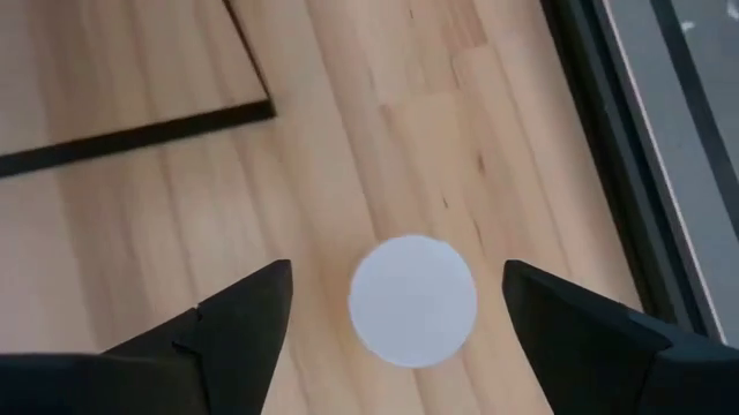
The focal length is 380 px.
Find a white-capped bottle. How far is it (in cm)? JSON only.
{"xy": [412, 301], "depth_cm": 13.2}
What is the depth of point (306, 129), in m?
0.201
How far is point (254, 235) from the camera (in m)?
0.194
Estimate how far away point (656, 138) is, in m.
0.210
